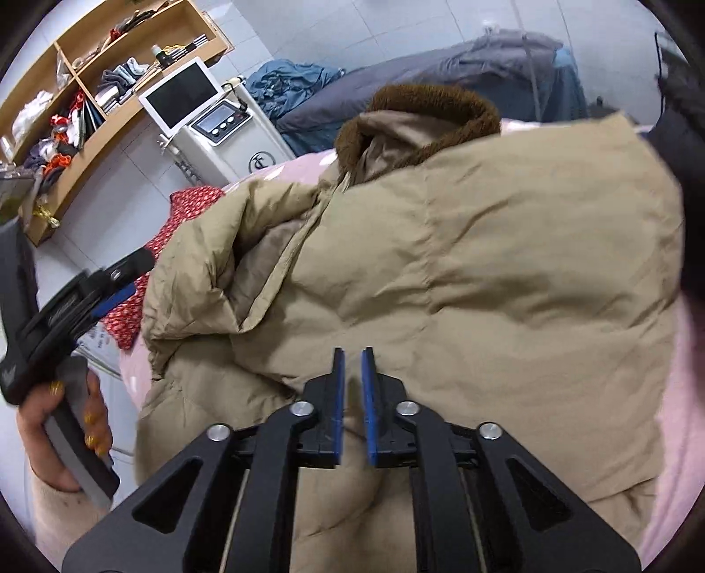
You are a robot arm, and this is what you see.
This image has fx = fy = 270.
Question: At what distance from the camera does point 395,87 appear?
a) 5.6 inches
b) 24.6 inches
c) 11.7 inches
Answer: c

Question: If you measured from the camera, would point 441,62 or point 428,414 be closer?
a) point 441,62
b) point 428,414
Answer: b

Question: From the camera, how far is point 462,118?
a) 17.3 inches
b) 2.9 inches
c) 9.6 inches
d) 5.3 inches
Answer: c

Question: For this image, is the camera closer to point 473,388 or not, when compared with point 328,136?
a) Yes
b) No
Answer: a

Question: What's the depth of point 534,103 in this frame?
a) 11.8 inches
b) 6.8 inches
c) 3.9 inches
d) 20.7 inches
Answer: d

